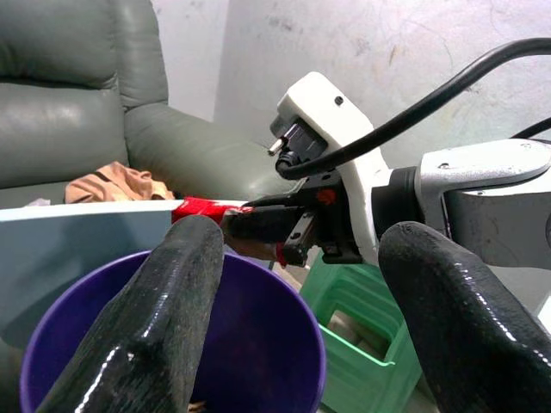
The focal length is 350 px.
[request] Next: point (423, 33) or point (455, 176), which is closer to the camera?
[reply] Point (455, 176)
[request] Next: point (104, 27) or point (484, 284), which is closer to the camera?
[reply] Point (484, 284)
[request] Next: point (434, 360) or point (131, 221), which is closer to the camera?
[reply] Point (434, 360)
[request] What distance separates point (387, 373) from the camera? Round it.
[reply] 77 cm
